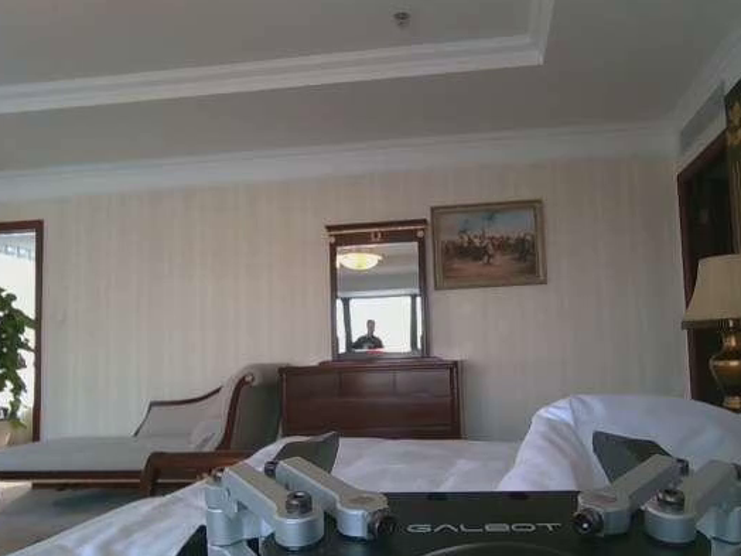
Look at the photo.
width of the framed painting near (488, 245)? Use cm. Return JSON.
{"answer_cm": 75.9}
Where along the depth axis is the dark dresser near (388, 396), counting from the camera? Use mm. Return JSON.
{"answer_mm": 3455}
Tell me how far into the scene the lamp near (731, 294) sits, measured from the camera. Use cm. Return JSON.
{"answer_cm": 241.5}
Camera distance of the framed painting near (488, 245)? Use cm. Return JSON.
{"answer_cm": 390.5}
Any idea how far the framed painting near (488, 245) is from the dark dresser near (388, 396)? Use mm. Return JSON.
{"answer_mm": 1277}
